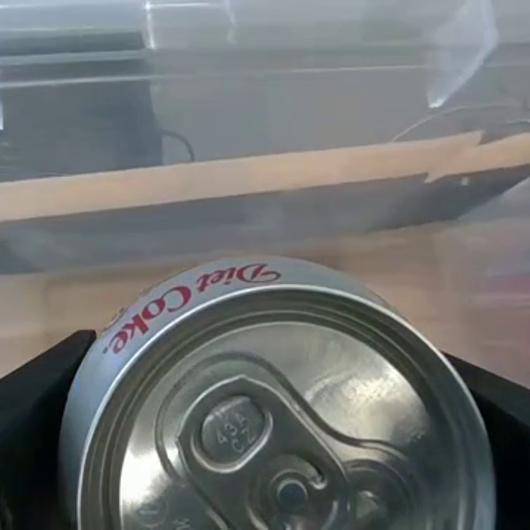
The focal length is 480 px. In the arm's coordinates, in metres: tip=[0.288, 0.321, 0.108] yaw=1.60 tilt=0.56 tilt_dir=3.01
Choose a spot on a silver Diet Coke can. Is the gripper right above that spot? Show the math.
Silver Diet Coke can: at (278, 398)
Spot straight below the gripper: (245, 353)
Error right in the picture: about -0.002 m
Error up in the picture: about -0.009 m
Picture right, in the arm's axes = (cos(yaw), sin(yaw)) = (cos(1.60), sin(1.60)) = (-0.029, 1.000)
Picture up, in the arm's axes = (-sin(yaw), cos(yaw)) = (-1.000, -0.029)
Move = error right * picture right + error up * picture up = -0.002 * (-0.029, 1.000) + (-0.009) * (-1.000, -0.029) = (0.009, -0.002) m
Goal = tip + move = (0.288, 0.321) + (0.009, -0.002) = (0.297, 0.319) m
Length of the move = sqrt(0.009^2 + (-0.002)^2) = 0.009 m
Lined up (within 0.02 m)? 0.009 < 0.02, so yes
